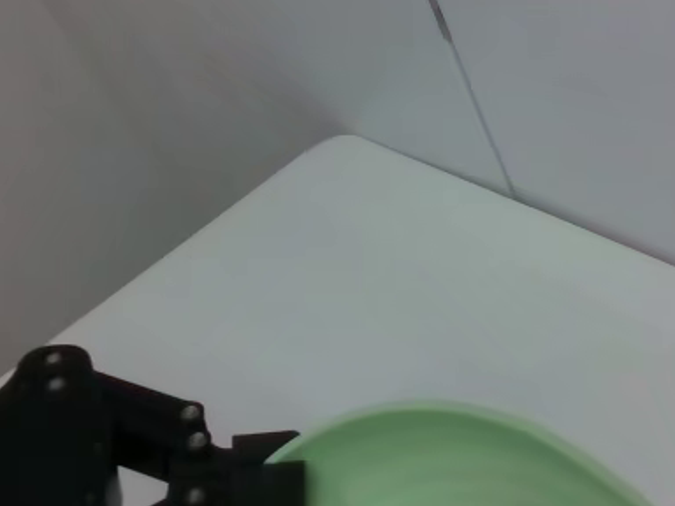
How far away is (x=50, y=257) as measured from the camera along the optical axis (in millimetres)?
1510

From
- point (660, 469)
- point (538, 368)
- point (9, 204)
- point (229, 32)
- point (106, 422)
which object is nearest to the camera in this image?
point (106, 422)

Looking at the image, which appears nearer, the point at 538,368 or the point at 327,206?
the point at 538,368

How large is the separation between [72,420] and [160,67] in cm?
93.8

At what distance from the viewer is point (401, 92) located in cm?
70.6

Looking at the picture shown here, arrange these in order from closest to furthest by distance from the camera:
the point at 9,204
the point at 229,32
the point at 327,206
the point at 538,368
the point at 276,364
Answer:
the point at 538,368 < the point at 276,364 < the point at 327,206 < the point at 229,32 < the point at 9,204

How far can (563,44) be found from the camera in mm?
516

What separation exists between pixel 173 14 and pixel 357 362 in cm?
49.8

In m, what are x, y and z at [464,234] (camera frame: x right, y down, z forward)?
(0.080, -0.012, 0.666)

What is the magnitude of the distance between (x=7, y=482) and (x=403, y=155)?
568 millimetres

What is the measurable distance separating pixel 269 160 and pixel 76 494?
0.842 metres

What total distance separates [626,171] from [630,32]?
9.8cm

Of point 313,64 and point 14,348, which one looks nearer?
point 313,64

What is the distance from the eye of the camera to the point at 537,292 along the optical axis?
59.7cm

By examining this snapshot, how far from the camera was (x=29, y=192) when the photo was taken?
4.788ft

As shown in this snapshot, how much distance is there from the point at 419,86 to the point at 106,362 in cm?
27.5

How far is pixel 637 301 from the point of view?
557mm

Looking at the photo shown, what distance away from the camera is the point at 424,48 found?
25.03 inches

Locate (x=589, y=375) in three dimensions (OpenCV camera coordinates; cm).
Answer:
(12.8, 6.2, 53.2)

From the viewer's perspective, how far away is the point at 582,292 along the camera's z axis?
0.581m

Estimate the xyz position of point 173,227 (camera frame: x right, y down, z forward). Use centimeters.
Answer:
(-24.1, -3.8, 159.7)

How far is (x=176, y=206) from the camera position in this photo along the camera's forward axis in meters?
1.586
